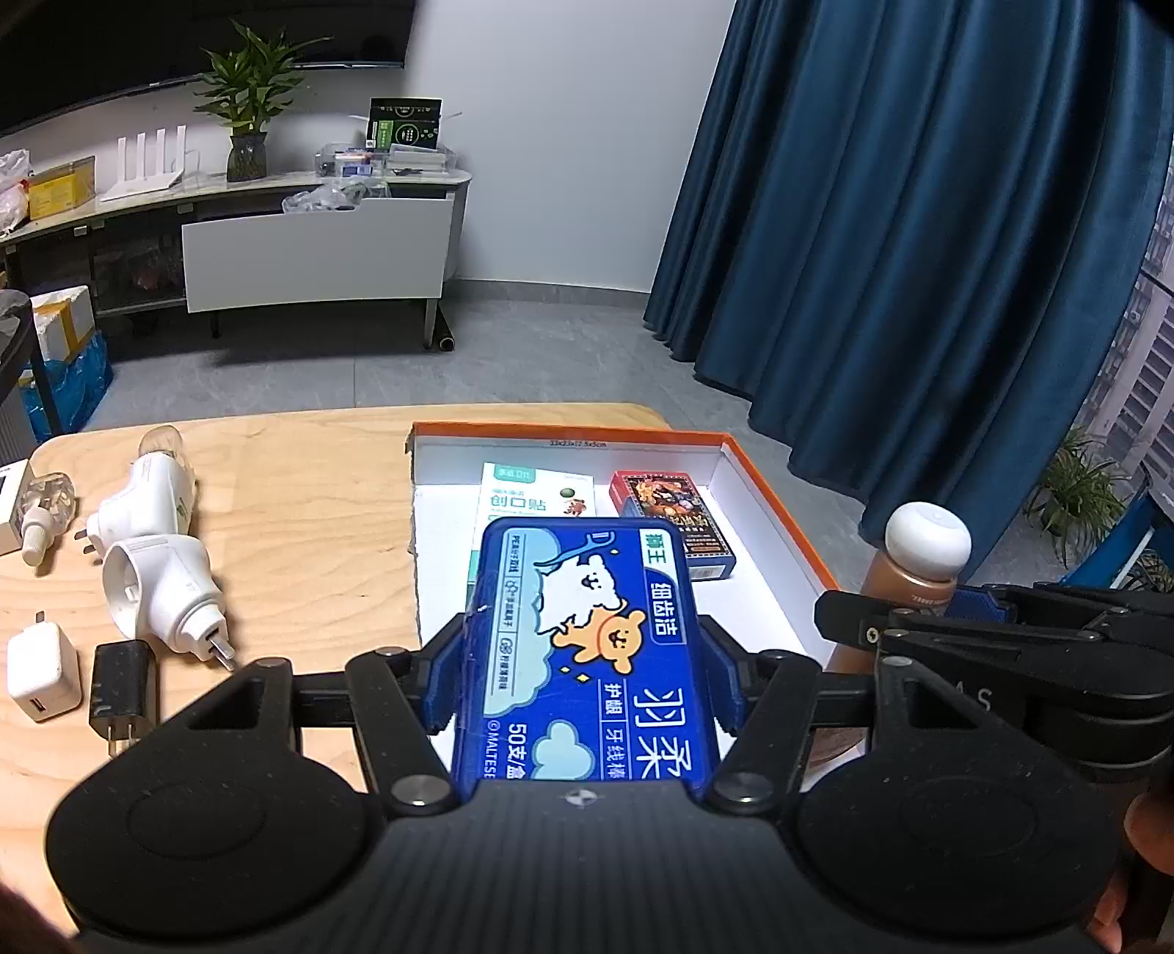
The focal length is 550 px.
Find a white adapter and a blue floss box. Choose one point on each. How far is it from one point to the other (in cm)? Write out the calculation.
White adapter: at (156, 581), depth ≈ 19.9 cm
Blue floss box: at (585, 677), depth ≈ 12.1 cm
Difference across the image ≈ 20.2 cm
Depth difference = 19.9 - 12.1 = 7.8 cm
Total distance = √(difference across the image² + depth difference²) = √(20.2² + 7.8²) = 21.7 cm
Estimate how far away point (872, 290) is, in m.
0.989
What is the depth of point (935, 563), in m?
0.153
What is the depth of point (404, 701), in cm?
8.3
